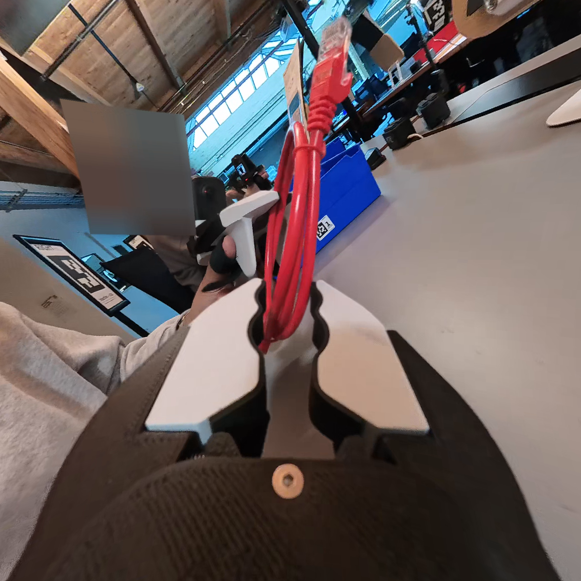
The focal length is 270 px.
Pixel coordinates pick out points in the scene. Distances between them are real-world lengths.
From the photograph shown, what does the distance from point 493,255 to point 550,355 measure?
10.5 cm

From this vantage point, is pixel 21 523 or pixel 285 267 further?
pixel 21 523

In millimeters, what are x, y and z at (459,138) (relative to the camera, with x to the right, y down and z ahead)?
(291, -261, 468)

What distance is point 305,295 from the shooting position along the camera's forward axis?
13.7 cm

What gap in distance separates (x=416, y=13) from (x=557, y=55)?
193.0cm

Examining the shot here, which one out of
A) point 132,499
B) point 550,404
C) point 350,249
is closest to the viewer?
point 132,499

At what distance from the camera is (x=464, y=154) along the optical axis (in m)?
0.404

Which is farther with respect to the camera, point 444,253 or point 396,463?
point 444,253

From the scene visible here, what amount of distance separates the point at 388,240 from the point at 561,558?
32.1cm

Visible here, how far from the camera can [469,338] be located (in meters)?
0.180

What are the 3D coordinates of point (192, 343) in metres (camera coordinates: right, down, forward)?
(-0.032, 0.017, 0.087)

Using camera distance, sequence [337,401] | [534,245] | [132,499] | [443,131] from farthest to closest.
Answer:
1. [443,131]
2. [534,245]
3. [337,401]
4. [132,499]

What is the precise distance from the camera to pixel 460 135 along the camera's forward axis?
476 mm

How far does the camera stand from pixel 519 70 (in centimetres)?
51.8

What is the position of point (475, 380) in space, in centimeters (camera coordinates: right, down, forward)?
(11.0, 5.4, 15.8)

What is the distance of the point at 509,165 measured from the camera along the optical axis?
0.301 meters

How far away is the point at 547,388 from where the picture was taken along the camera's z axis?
13.2 cm

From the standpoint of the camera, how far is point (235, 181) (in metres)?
1.778

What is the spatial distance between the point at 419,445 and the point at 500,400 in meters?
0.118

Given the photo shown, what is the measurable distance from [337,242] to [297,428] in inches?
13.72

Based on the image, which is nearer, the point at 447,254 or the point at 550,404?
the point at 550,404

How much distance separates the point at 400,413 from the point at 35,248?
0.980m

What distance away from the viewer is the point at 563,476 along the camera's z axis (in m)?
0.107
